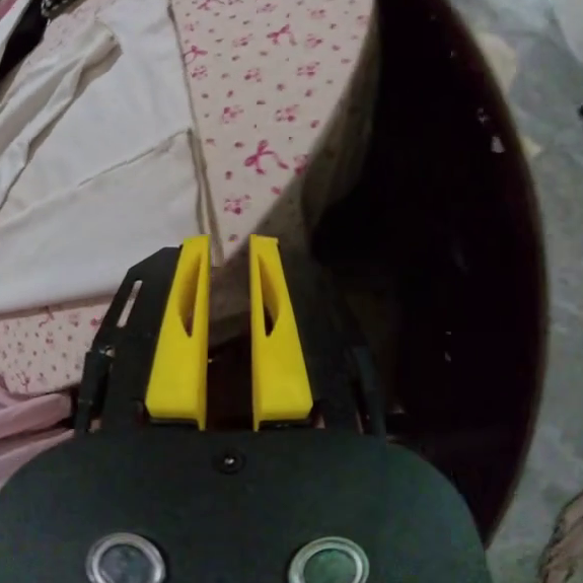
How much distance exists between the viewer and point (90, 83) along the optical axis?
26.3 cm

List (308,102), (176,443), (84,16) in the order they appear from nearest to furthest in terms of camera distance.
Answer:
(176,443)
(308,102)
(84,16)

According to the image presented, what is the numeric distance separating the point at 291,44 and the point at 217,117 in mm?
115

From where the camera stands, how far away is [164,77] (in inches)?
9.53

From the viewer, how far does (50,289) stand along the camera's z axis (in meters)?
0.264

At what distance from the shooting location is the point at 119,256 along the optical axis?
0.823 feet

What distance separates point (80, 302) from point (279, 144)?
279mm

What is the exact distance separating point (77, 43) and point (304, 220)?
20.77 inches

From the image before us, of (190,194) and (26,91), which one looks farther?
(26,91)

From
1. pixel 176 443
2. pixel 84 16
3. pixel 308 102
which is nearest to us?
pixel 176 443

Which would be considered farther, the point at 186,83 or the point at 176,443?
the point at 186,83

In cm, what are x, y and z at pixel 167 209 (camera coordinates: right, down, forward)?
(-11.5, -7.6, 24.0)

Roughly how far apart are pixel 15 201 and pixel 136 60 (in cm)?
28.9

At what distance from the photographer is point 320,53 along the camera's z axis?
22.2 cm

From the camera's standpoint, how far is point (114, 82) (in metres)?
0.255

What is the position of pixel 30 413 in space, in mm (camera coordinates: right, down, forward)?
(-300, 169, 235)

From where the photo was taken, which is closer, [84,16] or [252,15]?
[252,15]

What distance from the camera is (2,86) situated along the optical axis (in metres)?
0.316

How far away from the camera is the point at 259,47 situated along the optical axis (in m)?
0.230

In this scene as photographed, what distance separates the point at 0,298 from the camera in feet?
0.915

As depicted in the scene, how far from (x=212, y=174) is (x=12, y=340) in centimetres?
40.1

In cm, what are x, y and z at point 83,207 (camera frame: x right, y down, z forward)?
(-23.7, -9.2, 25.7)

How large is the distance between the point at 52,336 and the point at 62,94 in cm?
38.2
